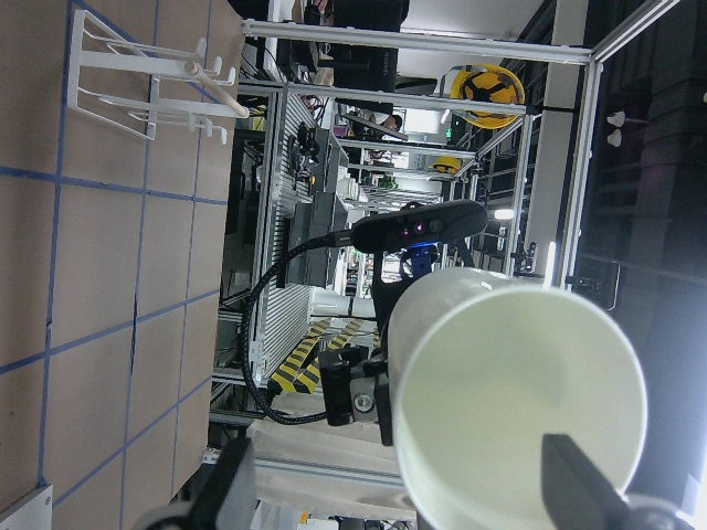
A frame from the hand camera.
[request] At what distance from the camera does the spot at pixel (135, 258) appear in millimeters?
[reply] 921 millimeters
[request] How far from the spot at pixel (69, 175) is the spot at pixel (428, 437) in millimeters?
[reply] 665 millimeters
[request] Distance of the spot at pixel (69, 175) from the lens in millimeters?
[reply] 708 millimeters
[request] From this vantage point, how far off is the spot at pixel (428, 437) in millimeters?
[reply] 250 millimeters
[request] the camera and the spot at pixel (50, 213) less than 400 millimeters apart?
[reply] No
[request] Can you tell if the spot at pixel (196, 382) is closer to the camera than the spot at pixel (105, 41)?
[reply] No
